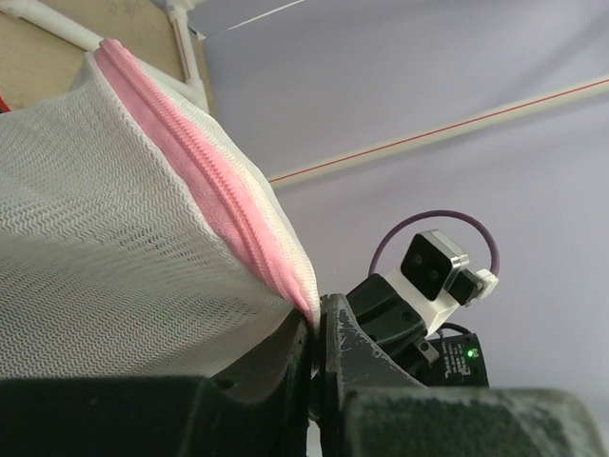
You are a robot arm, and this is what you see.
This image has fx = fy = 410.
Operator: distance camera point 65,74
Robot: Approximately 52.9 centimeters.
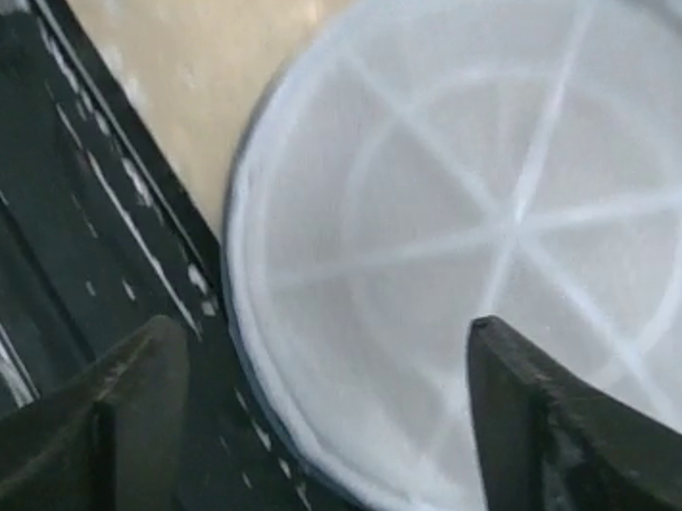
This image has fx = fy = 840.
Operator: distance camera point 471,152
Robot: Approximately 23.6 centimeters.
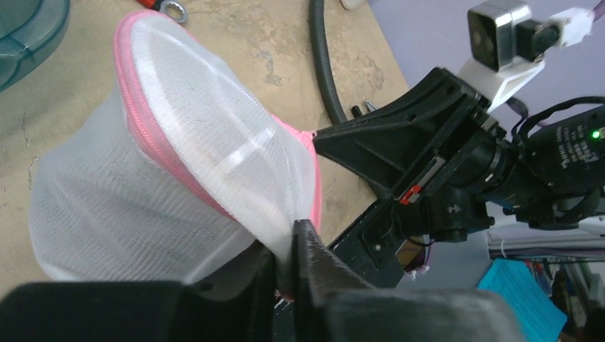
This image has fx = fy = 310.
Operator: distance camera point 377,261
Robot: Approximately 47.5 centimeters.
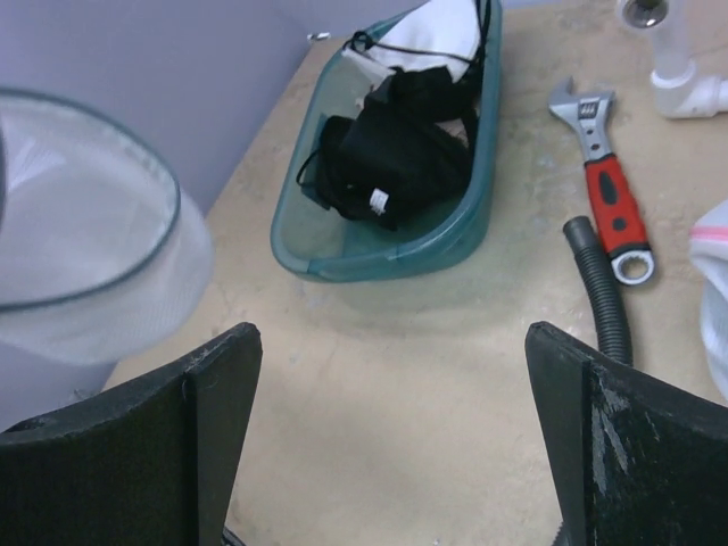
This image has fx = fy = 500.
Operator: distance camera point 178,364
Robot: Approximately 11.0 centimeters.
